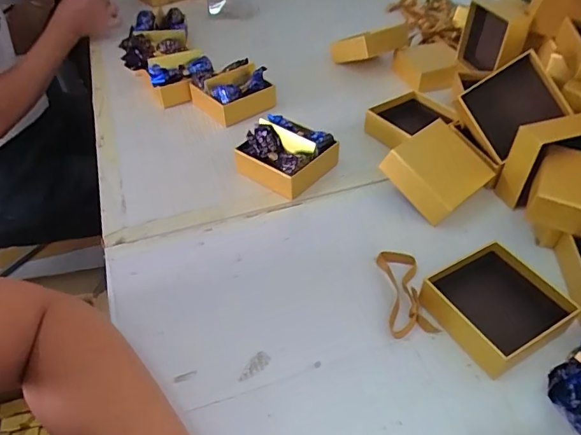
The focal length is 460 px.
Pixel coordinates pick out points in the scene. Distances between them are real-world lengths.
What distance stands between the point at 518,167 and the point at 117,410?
0.435m

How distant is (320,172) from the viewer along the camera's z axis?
52.2 cm

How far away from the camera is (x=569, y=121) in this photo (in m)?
0.458

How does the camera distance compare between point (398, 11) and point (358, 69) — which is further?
point (398, 11)

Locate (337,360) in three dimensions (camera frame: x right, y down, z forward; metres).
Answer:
(0.038, 0.115, 0.366)

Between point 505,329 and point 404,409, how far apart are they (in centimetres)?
13.6

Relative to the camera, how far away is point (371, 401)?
1.115 ft

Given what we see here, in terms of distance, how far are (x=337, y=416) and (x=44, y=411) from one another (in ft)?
0.651

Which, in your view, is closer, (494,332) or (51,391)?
(51,391)

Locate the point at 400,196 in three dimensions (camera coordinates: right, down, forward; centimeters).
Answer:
(12.0, -2.3, 49.6)

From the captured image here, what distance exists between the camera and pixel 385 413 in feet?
1.092

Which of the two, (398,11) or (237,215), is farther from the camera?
(398,11)

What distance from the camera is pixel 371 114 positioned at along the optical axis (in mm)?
563

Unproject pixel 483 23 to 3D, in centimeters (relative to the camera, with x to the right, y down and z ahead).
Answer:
(26.4, -26.6, 62.3)

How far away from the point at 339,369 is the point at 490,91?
0.327 metres

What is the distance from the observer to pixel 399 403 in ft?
1.114

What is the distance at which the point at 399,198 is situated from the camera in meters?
0.495

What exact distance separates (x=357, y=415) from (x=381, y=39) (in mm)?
551

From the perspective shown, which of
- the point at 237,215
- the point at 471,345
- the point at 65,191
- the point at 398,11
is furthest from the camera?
the point at 398,11

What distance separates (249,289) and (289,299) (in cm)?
3.9

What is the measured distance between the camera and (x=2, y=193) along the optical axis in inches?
30.86

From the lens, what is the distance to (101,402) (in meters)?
0.284

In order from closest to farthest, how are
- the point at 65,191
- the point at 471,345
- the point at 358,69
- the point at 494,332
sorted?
the point at 471,345 < the point at 494,332 < the point at 358,69 < the point at 65,191
